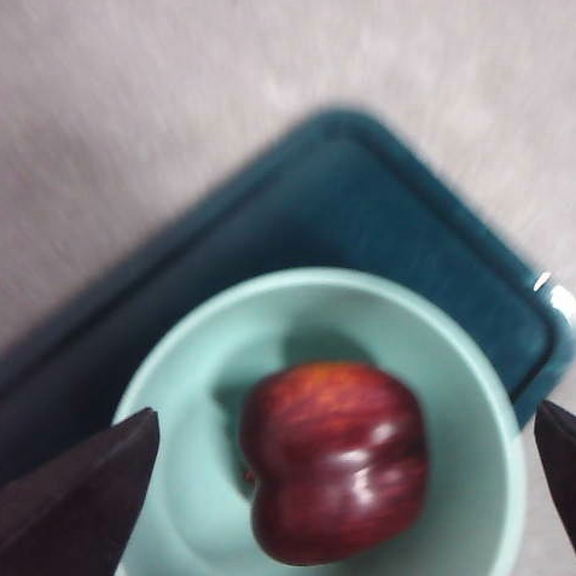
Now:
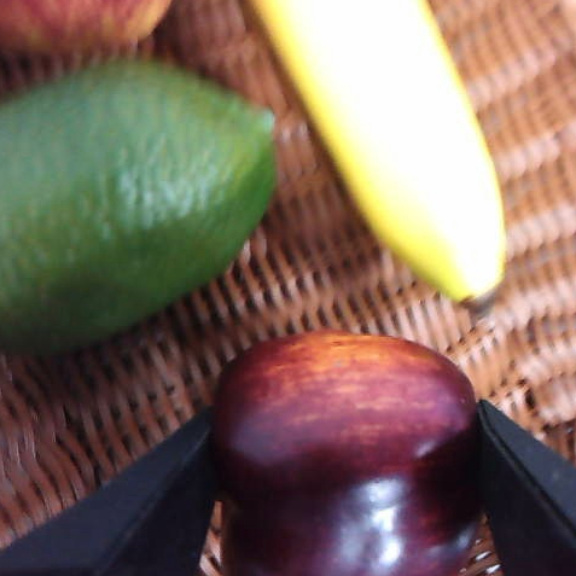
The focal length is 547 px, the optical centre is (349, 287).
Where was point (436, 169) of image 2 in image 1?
out of view
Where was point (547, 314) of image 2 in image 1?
out of view
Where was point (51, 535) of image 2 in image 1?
on the gripper
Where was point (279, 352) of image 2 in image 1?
moved
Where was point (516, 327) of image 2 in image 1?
out of view
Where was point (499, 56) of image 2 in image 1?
out of view
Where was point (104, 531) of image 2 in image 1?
on the gripper
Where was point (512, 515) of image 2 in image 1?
on the gripper
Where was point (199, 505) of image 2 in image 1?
on the gripper
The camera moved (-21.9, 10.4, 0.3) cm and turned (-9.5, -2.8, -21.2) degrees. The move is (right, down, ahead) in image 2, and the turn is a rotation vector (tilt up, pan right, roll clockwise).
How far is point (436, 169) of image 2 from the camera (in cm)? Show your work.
Match in image 1: out of view, so can't triangulate
Depth by eye ≈ 13.4 cm
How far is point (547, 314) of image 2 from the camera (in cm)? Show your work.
Match in image 1: out of view, so can't triangulate
Depth by eye ≈ 16.4 cm
